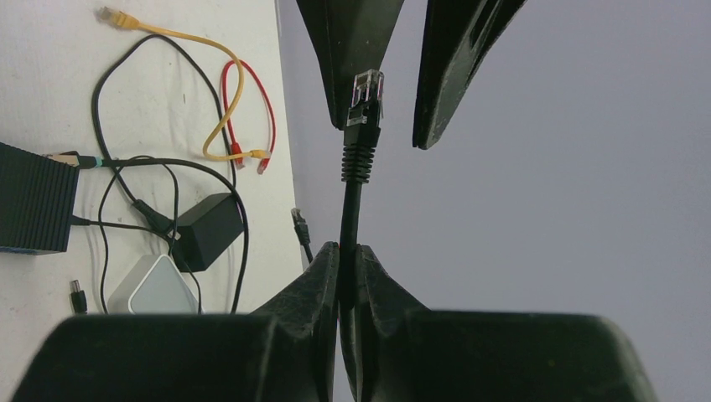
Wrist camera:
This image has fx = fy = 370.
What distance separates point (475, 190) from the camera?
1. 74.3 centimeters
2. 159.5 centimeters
1.
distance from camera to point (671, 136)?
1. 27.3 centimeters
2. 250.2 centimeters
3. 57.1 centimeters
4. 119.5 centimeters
3.
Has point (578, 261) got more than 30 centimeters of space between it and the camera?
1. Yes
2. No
1.
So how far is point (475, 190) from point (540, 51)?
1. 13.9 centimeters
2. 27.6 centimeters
2.
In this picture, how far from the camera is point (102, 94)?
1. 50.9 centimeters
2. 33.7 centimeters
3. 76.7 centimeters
2.
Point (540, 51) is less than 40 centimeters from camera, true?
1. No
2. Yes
1.
